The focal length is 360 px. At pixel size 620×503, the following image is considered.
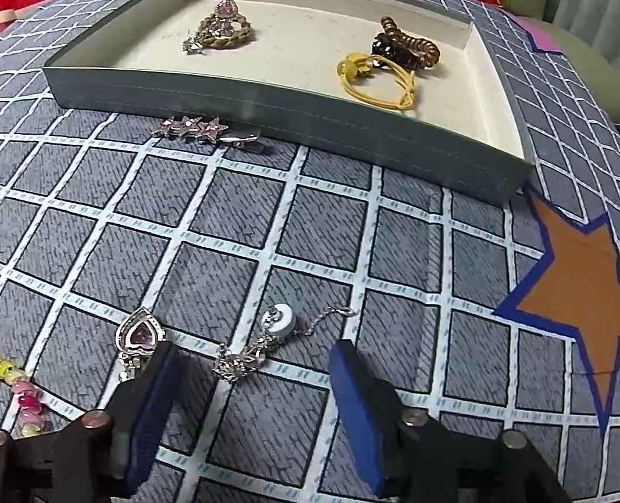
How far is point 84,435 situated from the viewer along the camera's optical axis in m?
0.060

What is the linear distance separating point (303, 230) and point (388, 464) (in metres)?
0.107

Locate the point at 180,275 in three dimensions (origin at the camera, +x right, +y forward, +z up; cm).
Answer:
(-5.2, 13.8, -1.0)

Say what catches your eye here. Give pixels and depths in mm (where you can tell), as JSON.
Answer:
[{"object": "heart pendant", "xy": [141, 335], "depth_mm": 120}, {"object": "star hair clip", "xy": [199, 129], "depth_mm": 172}, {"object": "silver chain charm", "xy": [262, 349]}, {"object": "grey tray", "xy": [262, 108], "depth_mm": 166}]

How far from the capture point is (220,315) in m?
0.132

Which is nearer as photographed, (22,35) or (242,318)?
(242,318)

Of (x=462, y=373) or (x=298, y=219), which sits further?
(x=298, y=219)

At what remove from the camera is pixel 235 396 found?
11.7 centimetres

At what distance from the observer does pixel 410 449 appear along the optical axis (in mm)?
71

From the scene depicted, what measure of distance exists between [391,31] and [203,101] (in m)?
0.169

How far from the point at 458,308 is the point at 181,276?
0.387 ft

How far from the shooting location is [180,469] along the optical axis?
0.100 metres

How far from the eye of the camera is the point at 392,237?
0.161m

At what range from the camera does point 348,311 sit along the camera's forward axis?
140mm

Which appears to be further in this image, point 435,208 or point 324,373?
point 435,208

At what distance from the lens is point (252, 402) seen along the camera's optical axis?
4.60 inches

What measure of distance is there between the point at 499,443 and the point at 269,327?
0.086 meters

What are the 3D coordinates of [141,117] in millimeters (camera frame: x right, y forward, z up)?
(-98, 186, 82)
